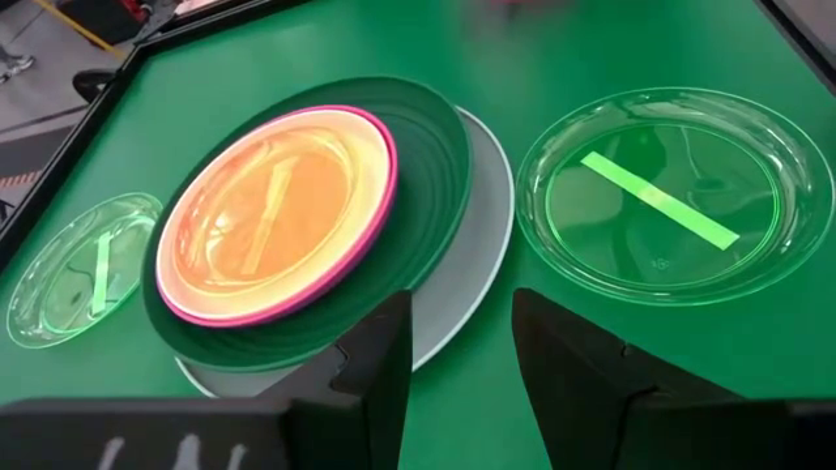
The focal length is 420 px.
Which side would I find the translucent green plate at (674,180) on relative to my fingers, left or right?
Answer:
My answer: right.
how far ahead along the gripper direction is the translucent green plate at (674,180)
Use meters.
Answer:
Approximately 0.15 m.
